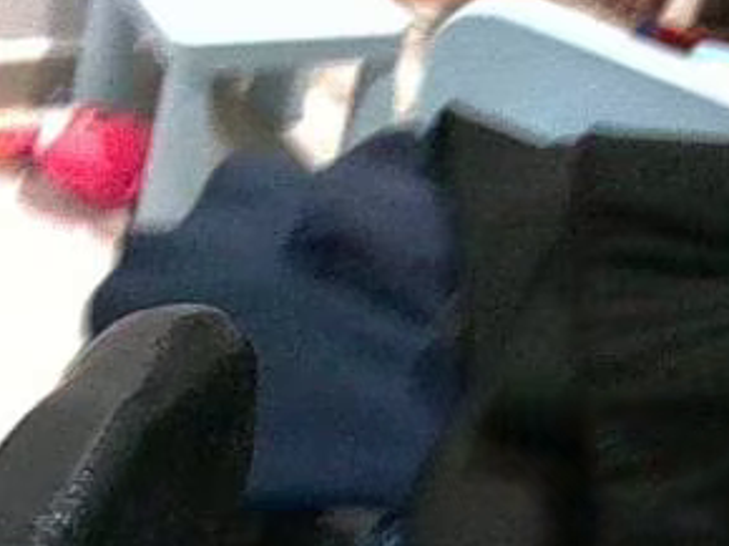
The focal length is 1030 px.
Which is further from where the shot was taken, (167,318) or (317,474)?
(317,474)

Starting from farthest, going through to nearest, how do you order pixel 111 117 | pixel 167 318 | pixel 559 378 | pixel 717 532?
1. pixel 111 117
2. pixel 559 378
3. pixel 717 532
4. pixel 167 318

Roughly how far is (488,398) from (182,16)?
942 mm

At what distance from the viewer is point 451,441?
29.1 centimetres

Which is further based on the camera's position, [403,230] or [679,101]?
[679,101]

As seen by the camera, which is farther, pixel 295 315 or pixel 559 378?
pixel 295 315

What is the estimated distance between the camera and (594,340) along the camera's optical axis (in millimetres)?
280

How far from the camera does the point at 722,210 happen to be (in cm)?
29.2

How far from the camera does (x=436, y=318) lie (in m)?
0.33

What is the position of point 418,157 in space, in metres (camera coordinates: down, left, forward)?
(-0.046, -0.022, 0.410)

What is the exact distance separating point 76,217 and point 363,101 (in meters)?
0.38

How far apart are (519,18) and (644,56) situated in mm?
65

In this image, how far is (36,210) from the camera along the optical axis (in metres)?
1.31

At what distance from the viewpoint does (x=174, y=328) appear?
93mm

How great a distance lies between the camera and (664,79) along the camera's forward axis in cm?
48.5

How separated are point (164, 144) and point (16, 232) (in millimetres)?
211

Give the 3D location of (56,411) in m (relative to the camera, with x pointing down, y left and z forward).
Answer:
(0.010, 0.022, 0.078)

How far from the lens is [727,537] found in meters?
0.24

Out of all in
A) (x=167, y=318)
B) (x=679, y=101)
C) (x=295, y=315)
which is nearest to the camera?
(x=167, y=318)

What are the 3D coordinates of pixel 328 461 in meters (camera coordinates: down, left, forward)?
(0.056, 0.010, 0.306)

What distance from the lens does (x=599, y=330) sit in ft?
0.93

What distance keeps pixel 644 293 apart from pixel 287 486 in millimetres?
119
